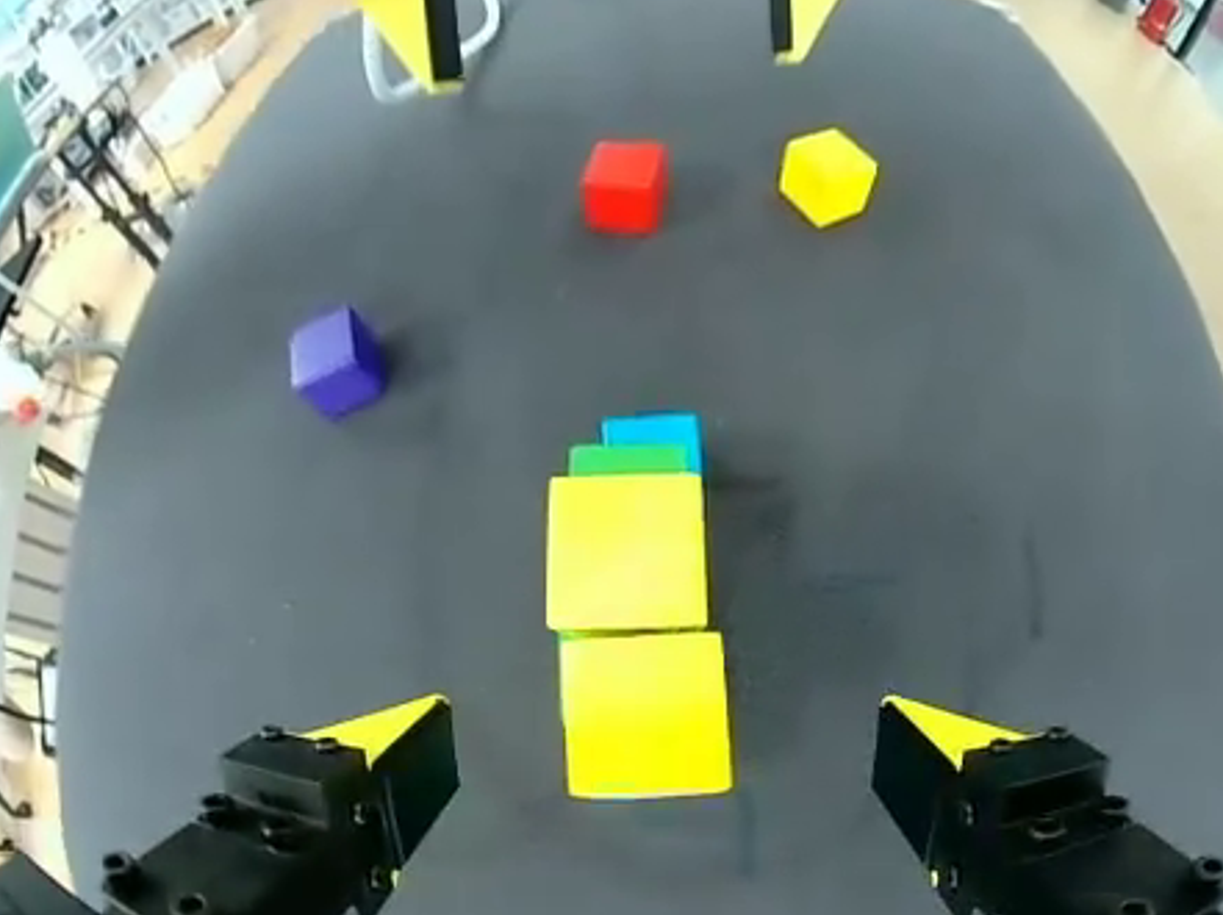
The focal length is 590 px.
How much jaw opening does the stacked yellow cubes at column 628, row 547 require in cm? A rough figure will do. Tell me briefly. About 3 cm.
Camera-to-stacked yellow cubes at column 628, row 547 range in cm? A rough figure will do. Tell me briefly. Around 11 cm.
